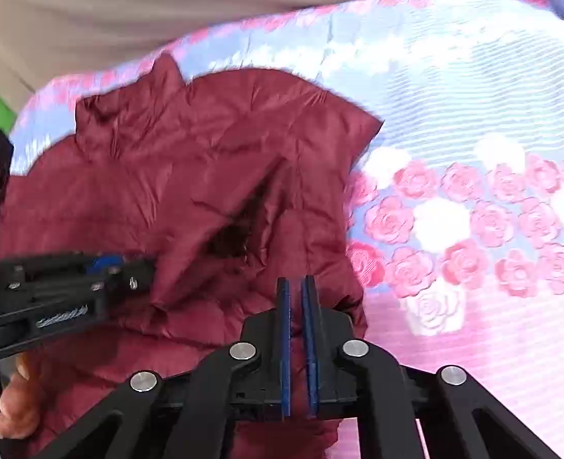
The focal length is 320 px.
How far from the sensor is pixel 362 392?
2.66 inches

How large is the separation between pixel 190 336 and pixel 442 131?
0.750 ft

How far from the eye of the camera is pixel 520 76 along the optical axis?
0.199 meters

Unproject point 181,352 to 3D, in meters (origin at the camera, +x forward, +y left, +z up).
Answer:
(0.158, 0.055, -0.068)

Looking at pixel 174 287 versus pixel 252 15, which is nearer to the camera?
pixel 174 287

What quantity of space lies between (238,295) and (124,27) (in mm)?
405

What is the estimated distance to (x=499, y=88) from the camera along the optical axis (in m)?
0.205

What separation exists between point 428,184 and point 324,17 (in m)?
0.256

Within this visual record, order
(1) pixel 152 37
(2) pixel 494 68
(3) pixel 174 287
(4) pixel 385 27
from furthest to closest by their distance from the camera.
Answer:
1. (1) pixel 152 37
2. (4) pixel 385 27
3. (2) pixel 494 68
4. (3) pixel 174 287

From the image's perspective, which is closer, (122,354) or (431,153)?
(122,354)

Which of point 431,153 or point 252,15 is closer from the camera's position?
point 431,153

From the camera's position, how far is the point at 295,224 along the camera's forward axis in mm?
172

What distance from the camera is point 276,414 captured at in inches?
2.67

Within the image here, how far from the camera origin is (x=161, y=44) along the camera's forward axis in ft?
1.330

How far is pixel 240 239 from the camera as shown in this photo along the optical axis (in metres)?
0.178

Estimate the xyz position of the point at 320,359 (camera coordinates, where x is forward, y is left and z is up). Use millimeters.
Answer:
(80, -10, -35)

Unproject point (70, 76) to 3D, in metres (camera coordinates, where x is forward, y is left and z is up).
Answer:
(0.431, 0.390, 0.270)

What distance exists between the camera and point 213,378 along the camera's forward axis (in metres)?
0.069

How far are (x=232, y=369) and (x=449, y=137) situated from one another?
227 mm

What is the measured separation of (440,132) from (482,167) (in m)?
0.044

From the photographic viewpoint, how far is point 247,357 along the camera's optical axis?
0.253ft

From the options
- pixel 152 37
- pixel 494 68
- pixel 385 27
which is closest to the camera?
pixel 494 68

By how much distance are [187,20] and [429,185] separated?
366mm
